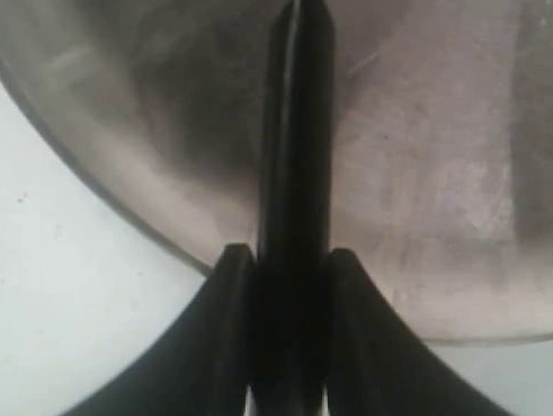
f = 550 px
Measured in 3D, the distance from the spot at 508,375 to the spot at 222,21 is 146 millimetres.
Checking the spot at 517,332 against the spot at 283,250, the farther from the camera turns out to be the spot at 517,332.
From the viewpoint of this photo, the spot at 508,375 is 187 millimetres away.
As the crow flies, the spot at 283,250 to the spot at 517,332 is 88 millimetres.
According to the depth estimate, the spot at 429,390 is 71 millimetres from the camera.
